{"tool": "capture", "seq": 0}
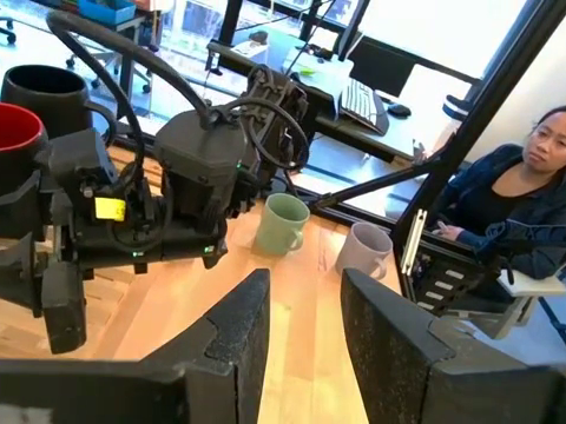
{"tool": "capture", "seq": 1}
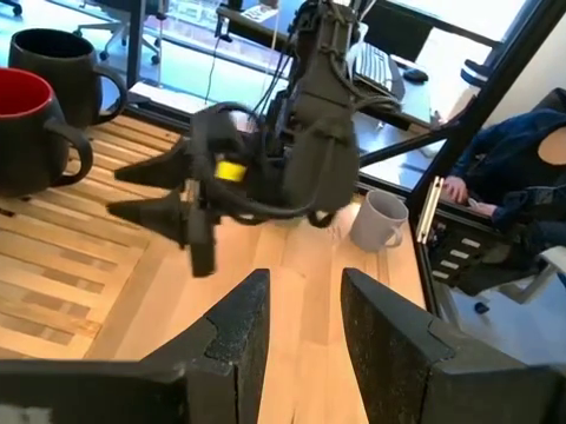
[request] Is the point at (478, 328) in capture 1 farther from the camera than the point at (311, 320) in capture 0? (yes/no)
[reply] yes
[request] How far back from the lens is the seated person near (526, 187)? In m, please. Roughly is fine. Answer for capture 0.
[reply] 1.4
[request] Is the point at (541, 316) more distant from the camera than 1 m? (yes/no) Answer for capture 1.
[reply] yes
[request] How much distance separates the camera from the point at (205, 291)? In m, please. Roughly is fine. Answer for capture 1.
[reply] 0.6
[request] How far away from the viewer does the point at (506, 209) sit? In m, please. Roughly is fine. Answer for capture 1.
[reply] 1.0
